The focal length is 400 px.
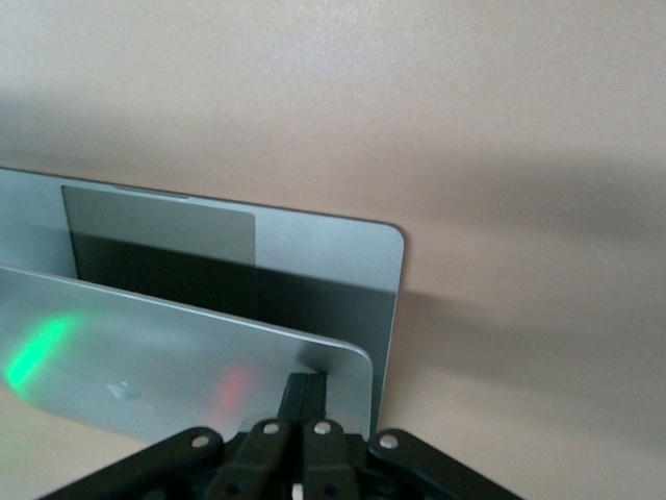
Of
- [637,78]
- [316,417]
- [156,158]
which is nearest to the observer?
[316,417]

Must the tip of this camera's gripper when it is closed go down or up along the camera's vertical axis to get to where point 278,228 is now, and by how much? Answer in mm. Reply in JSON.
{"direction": "up", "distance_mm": 73}

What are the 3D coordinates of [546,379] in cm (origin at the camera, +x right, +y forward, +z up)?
(12.0, 22.6, -7.2)

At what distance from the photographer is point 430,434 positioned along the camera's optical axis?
0.26m

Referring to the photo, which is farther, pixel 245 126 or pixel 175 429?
pixel 175 429

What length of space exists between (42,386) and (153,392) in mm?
123

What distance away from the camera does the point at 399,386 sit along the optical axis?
0.25 metres

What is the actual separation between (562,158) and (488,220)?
43 mm

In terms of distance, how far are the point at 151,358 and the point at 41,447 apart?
11.39 inches

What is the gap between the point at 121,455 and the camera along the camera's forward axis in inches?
13.90

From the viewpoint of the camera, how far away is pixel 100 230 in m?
0.26

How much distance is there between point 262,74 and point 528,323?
19.4 centimetres

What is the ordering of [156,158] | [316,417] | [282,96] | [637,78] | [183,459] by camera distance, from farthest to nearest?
[156,158], [282,96], [637,78], [316,417], [183,459]

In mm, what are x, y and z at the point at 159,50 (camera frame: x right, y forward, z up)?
(-96, 217, 110)

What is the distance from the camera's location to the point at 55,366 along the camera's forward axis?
0.817 ft

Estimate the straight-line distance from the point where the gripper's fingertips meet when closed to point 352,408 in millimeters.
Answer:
25

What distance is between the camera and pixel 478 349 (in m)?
0.23

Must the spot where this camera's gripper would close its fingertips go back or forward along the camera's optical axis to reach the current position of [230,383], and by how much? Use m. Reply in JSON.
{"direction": "forward", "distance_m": 0.031}

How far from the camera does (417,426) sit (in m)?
0.26

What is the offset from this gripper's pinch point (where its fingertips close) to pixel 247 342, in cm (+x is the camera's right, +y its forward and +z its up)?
(-2.7, 0.9, 2.1)

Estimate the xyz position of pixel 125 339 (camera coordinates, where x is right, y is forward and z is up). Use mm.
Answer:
(-106, 201, -44)

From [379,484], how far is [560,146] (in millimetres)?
165

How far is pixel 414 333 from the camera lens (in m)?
0.24

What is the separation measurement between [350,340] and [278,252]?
0.07 meters

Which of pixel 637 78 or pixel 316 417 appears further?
pixel 637 78

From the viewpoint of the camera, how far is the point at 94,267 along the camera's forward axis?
27.3cm

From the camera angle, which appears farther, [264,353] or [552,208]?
[552,208]
